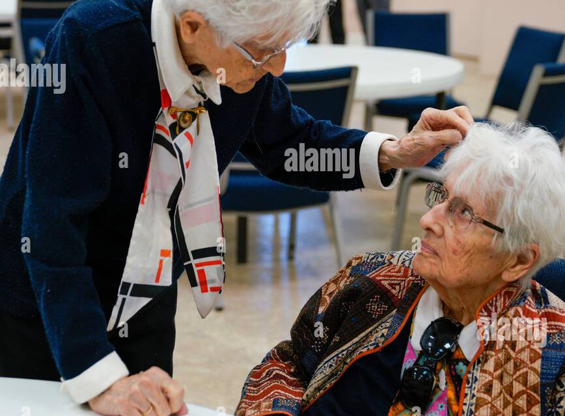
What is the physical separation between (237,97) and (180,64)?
228 mm

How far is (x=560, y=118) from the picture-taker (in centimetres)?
363

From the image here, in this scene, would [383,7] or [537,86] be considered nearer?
[537,86]

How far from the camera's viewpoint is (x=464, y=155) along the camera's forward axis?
1.65 metres

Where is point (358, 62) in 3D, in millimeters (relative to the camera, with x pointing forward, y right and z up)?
(4462, 390, 750)

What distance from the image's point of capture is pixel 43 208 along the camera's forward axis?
1.24 m

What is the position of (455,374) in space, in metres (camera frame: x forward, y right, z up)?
(1.62, 0.32, -0.31)

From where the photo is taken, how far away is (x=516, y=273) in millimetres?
1625

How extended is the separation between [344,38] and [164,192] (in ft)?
22.5

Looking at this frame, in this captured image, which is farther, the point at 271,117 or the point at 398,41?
the point at 398,41

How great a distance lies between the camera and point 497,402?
1517mm

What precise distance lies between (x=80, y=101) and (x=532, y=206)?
83 cm

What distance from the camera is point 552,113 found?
3580 mm

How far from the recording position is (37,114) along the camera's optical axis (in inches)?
49.4

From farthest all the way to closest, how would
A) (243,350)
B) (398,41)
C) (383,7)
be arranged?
(383,7) > (398,41) > (243,350)

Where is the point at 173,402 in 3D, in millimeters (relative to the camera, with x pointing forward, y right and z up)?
(1281, -158, -282)

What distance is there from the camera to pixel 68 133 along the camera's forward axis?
1.26m

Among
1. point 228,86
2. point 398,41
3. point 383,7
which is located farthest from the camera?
point 383,7

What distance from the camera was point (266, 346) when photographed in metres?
3.16

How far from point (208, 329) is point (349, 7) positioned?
975cm

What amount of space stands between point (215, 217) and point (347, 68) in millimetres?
1919

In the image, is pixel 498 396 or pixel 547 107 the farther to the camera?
pixel 547 107

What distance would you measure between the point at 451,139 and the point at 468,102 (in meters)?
6.03
